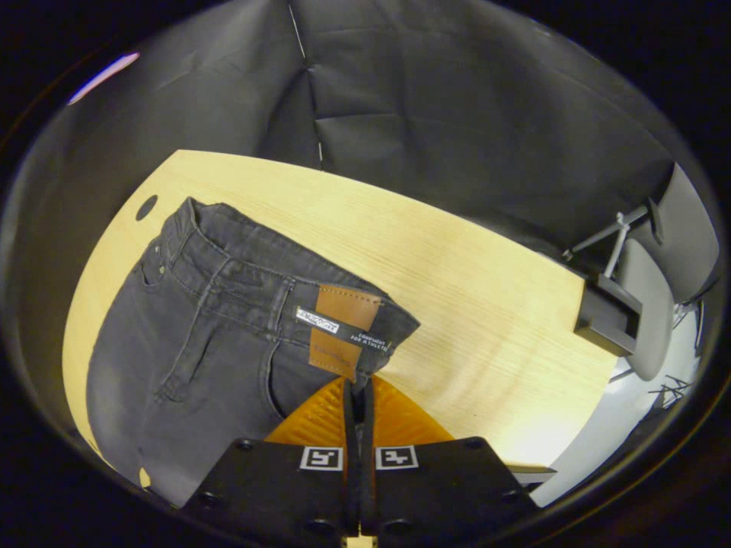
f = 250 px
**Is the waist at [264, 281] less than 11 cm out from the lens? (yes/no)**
no

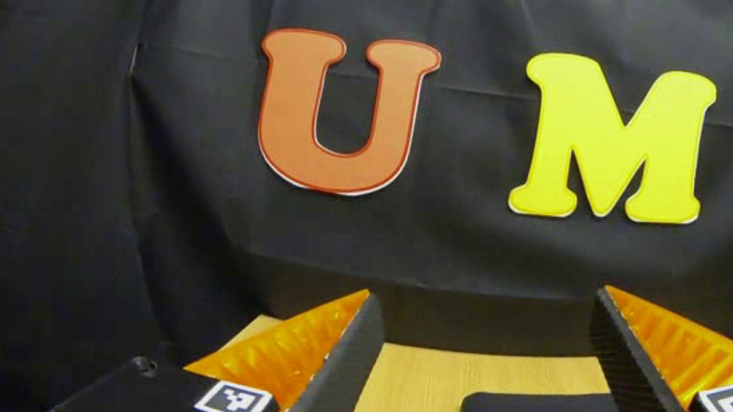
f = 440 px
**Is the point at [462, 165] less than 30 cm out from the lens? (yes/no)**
no

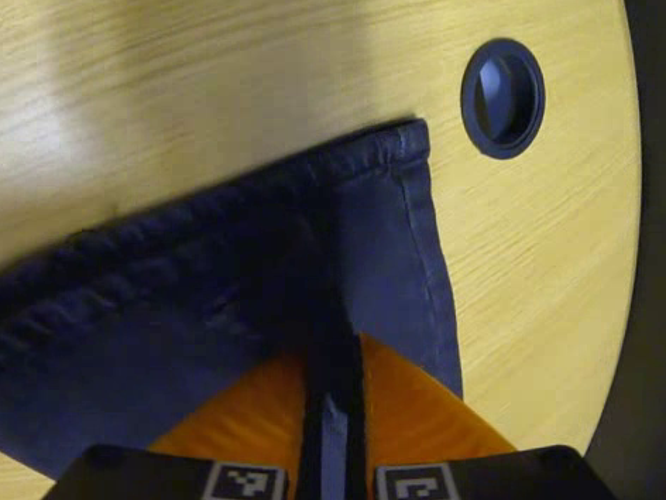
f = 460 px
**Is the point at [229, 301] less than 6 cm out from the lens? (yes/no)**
no

